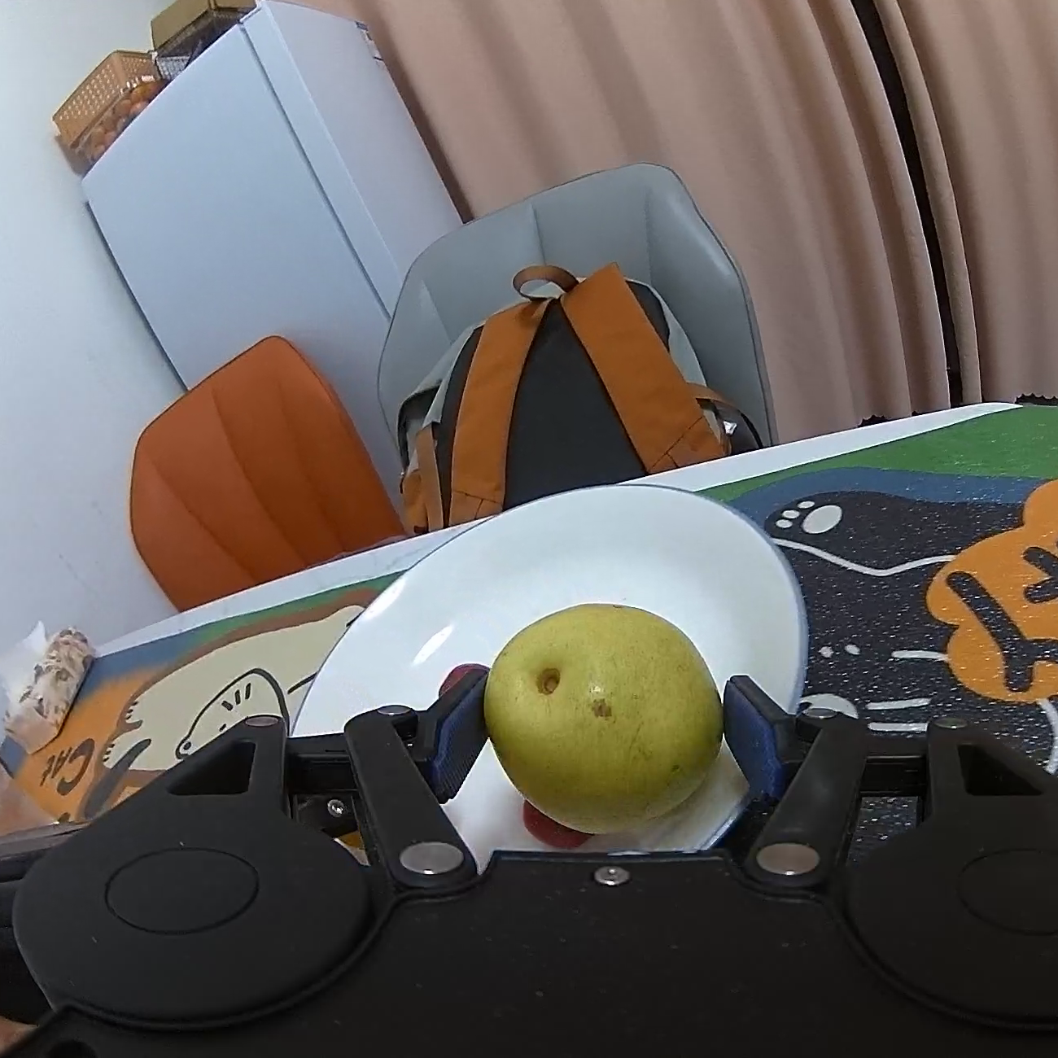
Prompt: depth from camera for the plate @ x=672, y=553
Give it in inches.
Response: About 9.7 inches.

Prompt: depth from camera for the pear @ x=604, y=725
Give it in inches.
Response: About 4.5 inches.

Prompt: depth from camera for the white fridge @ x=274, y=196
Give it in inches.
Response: About 29.9 inches.

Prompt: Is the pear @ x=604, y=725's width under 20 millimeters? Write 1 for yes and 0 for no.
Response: 0

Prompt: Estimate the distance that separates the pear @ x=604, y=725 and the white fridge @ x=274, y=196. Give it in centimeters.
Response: My estimate is 102.7 centimeters.

